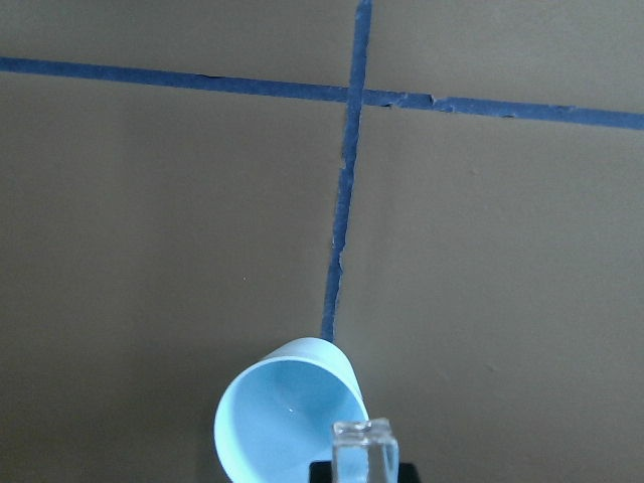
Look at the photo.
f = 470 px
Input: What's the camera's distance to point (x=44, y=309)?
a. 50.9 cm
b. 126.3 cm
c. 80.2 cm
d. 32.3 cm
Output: d.
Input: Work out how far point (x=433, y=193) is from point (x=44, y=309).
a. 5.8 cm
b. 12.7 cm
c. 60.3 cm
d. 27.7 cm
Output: d.
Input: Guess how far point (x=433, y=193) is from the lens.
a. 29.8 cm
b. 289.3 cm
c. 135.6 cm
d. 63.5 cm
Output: a.
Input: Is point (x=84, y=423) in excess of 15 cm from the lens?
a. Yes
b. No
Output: a.
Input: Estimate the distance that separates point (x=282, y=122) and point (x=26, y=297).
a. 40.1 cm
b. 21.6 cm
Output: b.
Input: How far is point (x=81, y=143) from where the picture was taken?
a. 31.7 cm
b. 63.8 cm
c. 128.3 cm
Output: a.
